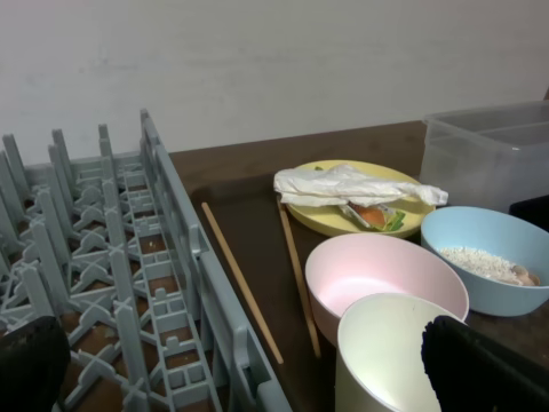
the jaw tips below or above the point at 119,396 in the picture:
above
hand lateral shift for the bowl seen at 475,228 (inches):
9.4 right
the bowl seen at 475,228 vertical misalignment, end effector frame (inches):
4.5 down
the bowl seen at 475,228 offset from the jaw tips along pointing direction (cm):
25.8
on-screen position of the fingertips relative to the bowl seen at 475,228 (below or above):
below
